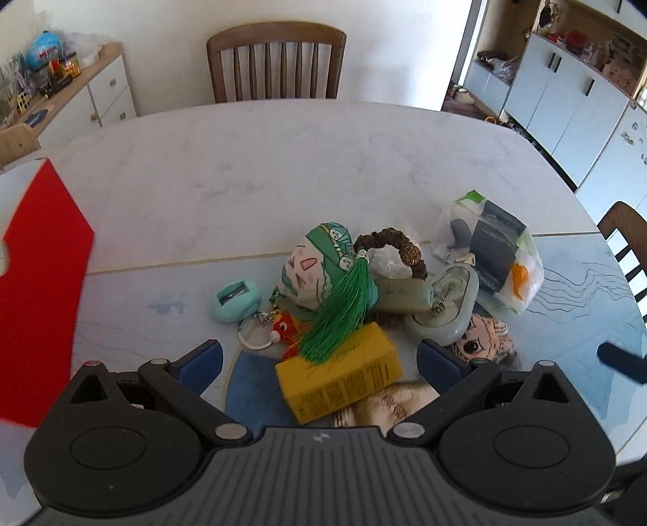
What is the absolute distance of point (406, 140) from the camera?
0.38 m

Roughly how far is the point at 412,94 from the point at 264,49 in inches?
25.44

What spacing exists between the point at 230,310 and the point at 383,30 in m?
1.14

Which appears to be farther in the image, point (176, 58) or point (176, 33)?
point (176, 58)

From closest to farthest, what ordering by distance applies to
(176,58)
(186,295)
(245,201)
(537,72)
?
(186,295)
(245,201)
(176,58)
(537,72)

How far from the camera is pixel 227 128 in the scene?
368 mm

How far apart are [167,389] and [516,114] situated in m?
2.69

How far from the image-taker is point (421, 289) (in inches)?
7.97

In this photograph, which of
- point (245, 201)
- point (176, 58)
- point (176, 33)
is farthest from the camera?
point (176, 58)

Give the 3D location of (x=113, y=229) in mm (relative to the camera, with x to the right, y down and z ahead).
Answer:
(-219, -43, 263)

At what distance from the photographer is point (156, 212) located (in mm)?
279

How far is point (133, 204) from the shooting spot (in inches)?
11.15

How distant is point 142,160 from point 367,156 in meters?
0.29

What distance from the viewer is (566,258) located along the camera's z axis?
29.1 centimetres

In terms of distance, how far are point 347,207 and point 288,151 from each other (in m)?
0.11

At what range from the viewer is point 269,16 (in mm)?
738

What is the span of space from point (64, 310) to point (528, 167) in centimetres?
63.5

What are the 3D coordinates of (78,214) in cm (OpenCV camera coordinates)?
(-23.2, -5.3, 21.8)

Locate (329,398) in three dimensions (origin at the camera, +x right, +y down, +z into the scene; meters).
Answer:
(0.005, 0.075, 0.166)

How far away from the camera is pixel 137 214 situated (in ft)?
0.91

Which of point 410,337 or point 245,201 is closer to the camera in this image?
point 410,337

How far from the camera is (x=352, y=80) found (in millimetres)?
1005

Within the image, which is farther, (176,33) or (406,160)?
(176,33)
